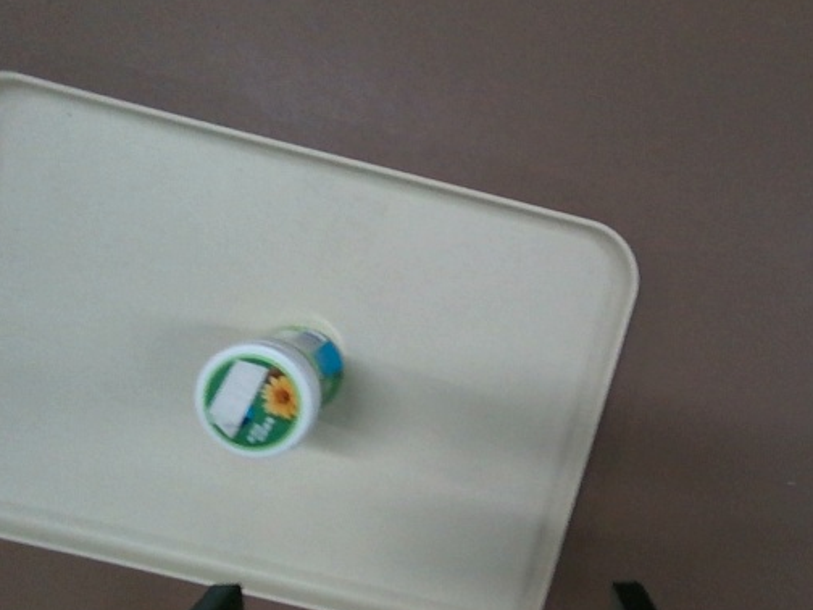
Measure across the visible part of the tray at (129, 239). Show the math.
Real size ≈ 27.2 cm
Edges: (197, 579), (307, 149)
Size in pixels = √((307 - 197)² + (579 - 149)²) = 444 px
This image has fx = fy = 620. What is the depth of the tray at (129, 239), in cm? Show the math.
Depth = focal length × real size / size in pixels = 620 × 27.2 / 444 = 38.0 cm
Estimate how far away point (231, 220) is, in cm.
35.0
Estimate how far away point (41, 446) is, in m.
0.375
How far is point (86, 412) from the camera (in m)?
0.371
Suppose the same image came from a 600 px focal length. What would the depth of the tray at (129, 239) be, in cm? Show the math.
Depth = focal length × real size / size in pixels = 600 × 27.2 / 444 = 36.8 cm
